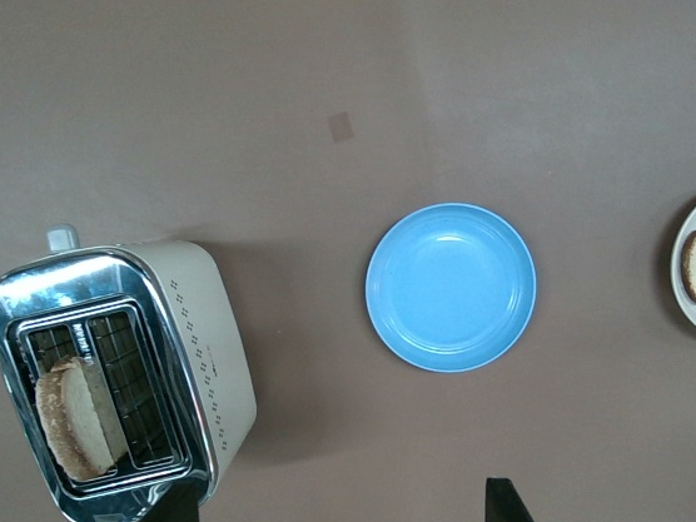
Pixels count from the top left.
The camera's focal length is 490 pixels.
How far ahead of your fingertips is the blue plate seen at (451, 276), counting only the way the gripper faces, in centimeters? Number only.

41.9

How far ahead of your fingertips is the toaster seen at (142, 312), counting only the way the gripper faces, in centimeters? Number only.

23.9

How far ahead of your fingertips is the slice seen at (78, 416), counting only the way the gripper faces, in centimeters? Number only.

21.6

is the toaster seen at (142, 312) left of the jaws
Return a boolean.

True

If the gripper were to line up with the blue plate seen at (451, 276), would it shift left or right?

right

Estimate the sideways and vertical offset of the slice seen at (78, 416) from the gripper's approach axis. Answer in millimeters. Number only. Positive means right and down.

-227, 45

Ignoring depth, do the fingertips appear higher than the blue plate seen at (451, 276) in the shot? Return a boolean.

False

